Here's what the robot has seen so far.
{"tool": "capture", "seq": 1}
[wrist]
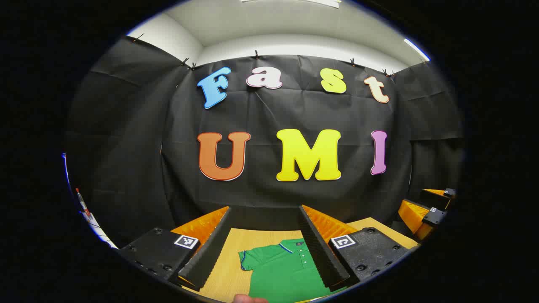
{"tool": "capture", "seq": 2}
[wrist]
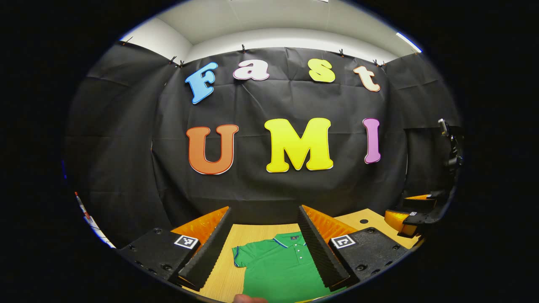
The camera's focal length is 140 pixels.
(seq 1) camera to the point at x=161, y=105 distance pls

63 cm.

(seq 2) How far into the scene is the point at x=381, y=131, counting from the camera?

62 cm.

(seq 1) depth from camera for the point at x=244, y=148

72 cm.

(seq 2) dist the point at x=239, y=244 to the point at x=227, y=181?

37 cm.

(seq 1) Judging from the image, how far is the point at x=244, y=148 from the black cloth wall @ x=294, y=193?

39 cm.

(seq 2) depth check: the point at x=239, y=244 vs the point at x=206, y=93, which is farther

The point at x=206, y=93.

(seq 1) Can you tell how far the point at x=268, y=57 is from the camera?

80 cm.

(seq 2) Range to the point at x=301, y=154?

68 cm.

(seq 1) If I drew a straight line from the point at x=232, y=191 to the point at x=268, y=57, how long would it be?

111 cm.

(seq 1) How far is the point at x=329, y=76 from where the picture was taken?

74 cm.

